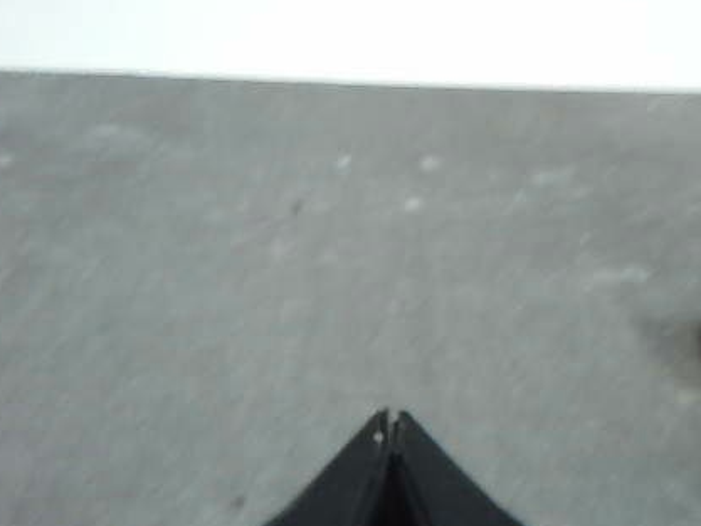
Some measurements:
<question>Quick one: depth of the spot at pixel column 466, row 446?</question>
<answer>30.3cm</answer>
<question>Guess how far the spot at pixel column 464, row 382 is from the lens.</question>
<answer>33.9cm</answer>
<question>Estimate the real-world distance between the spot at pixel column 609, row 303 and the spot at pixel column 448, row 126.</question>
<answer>28.5cm</answer>
